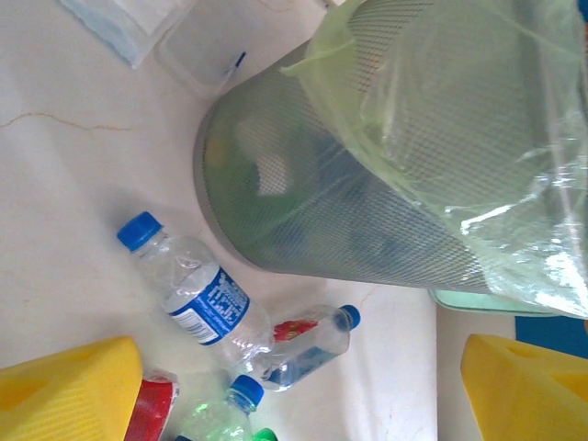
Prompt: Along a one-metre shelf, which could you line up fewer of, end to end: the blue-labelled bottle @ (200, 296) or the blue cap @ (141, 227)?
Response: the blue-labelled bottle

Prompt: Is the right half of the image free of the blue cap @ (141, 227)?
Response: yes

